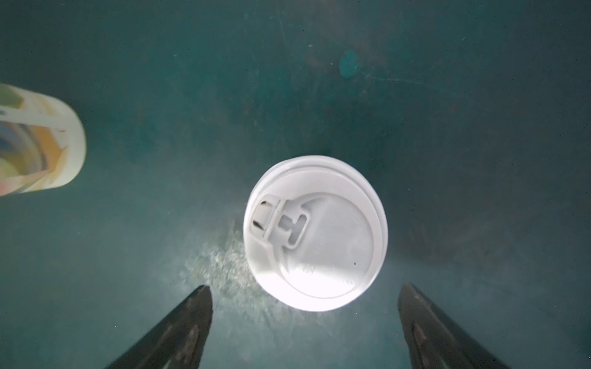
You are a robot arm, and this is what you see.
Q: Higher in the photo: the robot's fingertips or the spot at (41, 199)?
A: the spot at (41, 199)
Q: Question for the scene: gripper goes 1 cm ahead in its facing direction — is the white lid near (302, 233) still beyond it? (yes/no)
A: yes
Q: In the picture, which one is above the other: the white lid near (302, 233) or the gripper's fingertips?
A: the white lid near (302, 233)
